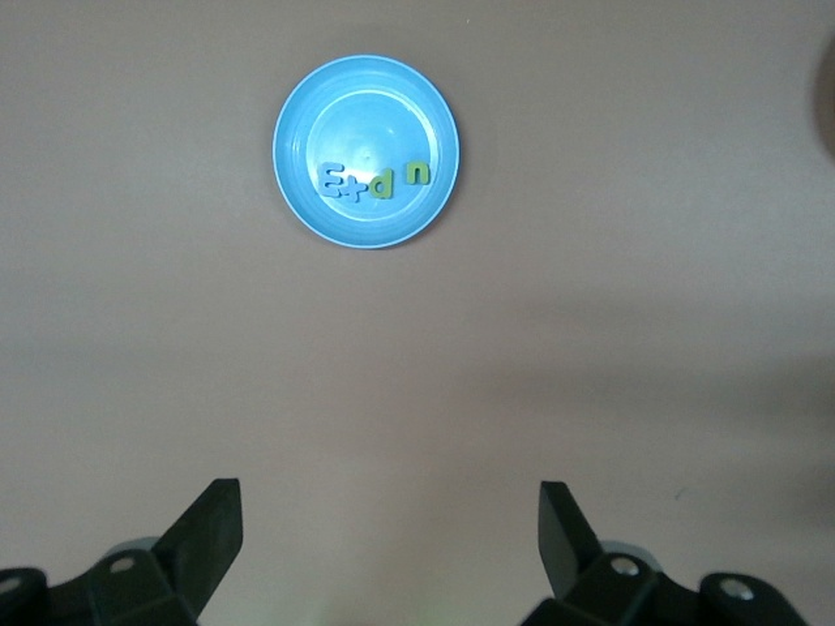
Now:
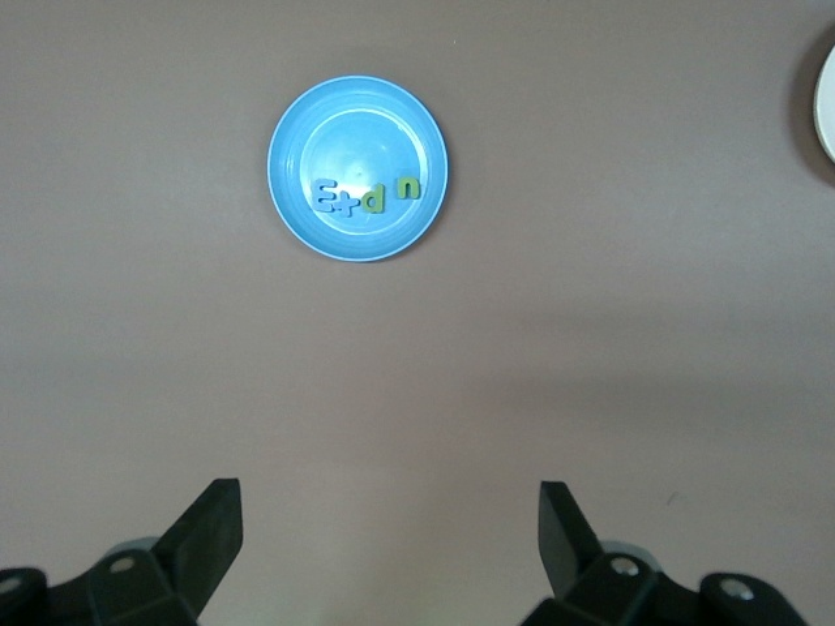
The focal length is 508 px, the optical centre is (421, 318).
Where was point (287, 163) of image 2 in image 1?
[293, 146]
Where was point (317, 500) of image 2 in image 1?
[321, 490]
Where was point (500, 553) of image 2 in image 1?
[505, 546]
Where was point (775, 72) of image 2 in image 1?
[802, 56]
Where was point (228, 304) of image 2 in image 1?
[232, 290]
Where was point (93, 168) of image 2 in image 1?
[93, 149]
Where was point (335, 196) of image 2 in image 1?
[343, 180]
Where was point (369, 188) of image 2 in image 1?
[378, 173]
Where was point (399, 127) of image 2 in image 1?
[410, 109]
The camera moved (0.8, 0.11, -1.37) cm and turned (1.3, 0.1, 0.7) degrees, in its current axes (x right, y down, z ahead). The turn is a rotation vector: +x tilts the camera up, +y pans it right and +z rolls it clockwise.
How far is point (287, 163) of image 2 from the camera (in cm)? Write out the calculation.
Match in image 1: (293, 146)
Lens distortion: small
Without the rotation = (293, 146) rotated by (-1.3, -0.1, -0.7) degrees = (291, 160)
Parallax in x = 291 - 287 = 4 px, too small to triangulate
Estimated depth ~ 56.7 cm
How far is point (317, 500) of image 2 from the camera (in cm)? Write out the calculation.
Match in image 1: (321, 490)
Lens distortion: small
Without the rotation = (321, 490) rotated by (-1.3, -0.1, -0.7) degrees = (321, 504)
Parallax in x = 321 - 317 = 4 px, too small to triangulate
Estimated depth ~ 63.7 cm
